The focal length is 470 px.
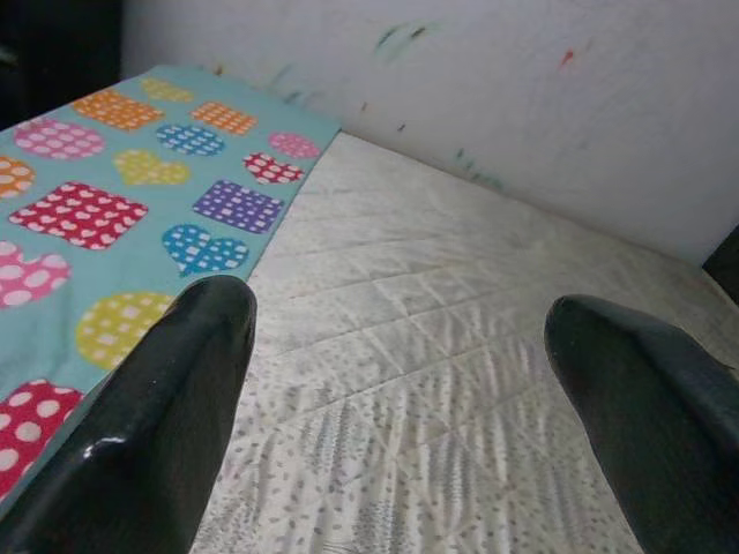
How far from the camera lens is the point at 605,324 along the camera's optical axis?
8.3 cm

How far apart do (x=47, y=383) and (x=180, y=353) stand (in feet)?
1.609

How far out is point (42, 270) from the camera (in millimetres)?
559

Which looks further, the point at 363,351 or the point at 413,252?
the point at 413,252

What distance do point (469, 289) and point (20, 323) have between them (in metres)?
0.669

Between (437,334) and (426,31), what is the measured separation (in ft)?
2.724

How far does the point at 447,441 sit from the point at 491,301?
35.4cm

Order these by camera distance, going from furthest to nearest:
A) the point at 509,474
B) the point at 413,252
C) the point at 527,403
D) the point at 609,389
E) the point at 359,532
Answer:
the point at 413,252, the point at 527,403, the point at 509,474, the point at 359,532, the point at 609,389

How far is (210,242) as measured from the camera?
0.714 metres

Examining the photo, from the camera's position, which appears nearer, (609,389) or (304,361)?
(609,389)

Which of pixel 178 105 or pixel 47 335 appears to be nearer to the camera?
pixel 47 335

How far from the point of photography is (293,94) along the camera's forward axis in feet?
4.163

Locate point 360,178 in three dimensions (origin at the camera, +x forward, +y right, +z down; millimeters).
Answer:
(1090, -30, -233)

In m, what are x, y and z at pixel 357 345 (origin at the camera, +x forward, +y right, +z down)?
(0.651, -0.023, 0.092)

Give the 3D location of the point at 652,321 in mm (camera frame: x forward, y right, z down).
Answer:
(81, 48, 7)

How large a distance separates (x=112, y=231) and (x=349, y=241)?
37.8 centimetres

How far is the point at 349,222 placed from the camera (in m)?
0.913

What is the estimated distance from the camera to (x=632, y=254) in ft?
4.369

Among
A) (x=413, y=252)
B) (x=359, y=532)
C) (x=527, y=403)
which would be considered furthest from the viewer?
(x=413, y=252)

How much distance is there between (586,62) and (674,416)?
1344 millimetres

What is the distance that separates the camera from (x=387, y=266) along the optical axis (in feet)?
2.751

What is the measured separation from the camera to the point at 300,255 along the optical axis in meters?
0.772

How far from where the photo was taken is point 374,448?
52.9 centimetres
